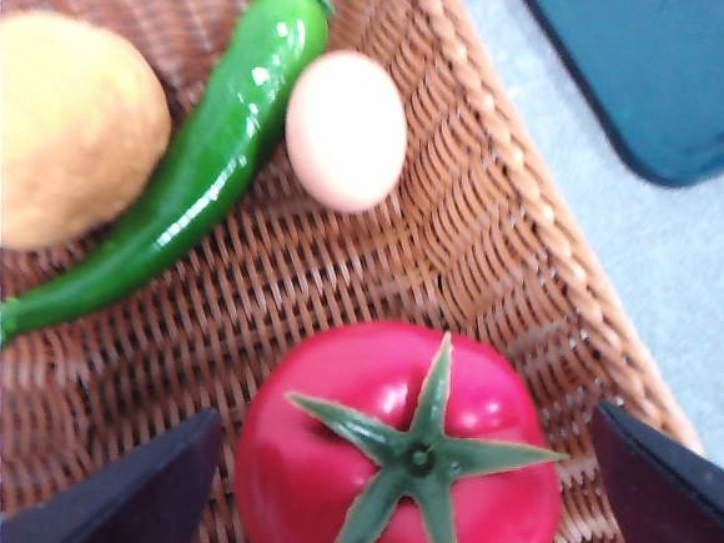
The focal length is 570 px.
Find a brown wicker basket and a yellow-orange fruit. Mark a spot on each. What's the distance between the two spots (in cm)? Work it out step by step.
Brown wicker basket: at (501, 234), depth ≈ 18.6 cm
Yellow-orange fruit: at (74, 127), depth ≈ 16.5 cm
Gap across the image ≈ 13.1 cm
Depth gap = 18.6 − 16.5 = 2.1 cm
Total distance = √(gap across the image² + depth gap²) = √(13.1² + 2.1²) = 13.3 cm
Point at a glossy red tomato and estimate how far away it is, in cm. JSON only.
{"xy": [400, 463], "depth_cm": 12.6}
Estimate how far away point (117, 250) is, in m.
0.185
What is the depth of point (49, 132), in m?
0.161
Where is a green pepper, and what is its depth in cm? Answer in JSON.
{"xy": [200, 171], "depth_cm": 20.2}
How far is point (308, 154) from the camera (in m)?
0.200
